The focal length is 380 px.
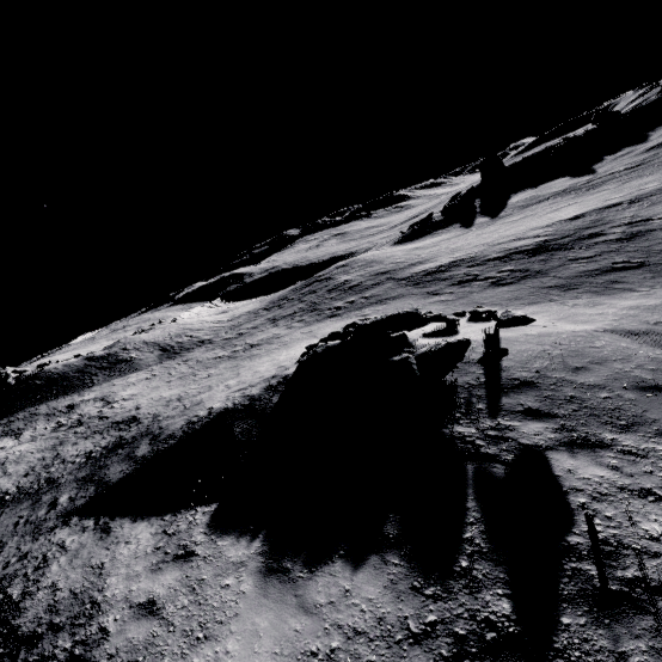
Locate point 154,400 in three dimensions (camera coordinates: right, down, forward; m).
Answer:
(-9.47, 3.76, 20.14)

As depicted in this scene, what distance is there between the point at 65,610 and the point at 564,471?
9.45m

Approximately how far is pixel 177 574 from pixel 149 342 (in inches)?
1248

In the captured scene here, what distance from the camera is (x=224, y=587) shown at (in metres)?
6.39

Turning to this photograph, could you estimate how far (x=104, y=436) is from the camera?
17.6 m

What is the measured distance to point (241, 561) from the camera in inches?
268

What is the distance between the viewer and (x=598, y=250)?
53.0 feet

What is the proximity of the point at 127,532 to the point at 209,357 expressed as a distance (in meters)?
17.0

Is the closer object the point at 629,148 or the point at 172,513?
the point at 172,513

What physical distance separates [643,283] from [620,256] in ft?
9.39

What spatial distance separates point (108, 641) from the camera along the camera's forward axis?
6085 mm

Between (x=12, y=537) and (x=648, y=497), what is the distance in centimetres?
1602

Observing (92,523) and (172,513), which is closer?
(172,513)

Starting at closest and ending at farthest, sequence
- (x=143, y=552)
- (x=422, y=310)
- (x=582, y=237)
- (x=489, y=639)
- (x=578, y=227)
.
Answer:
(x=489, y=639) → (x=143, y=552) → (x=422, y=310) → (x=582, y=237) → (x=578, y=227)

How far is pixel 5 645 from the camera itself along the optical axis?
665 cm

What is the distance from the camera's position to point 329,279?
3288 cm

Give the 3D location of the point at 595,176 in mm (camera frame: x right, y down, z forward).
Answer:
(23482, -13720, 35065)

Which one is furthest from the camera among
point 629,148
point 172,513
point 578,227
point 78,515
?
point 629,148

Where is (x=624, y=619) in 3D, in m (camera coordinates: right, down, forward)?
(3.17, 3.13, 4.16)

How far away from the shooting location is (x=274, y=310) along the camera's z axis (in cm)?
3265

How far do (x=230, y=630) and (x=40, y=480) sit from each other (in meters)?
14.2

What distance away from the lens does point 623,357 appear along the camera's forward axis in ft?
29.9

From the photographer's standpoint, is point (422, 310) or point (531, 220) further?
point (531, 220)
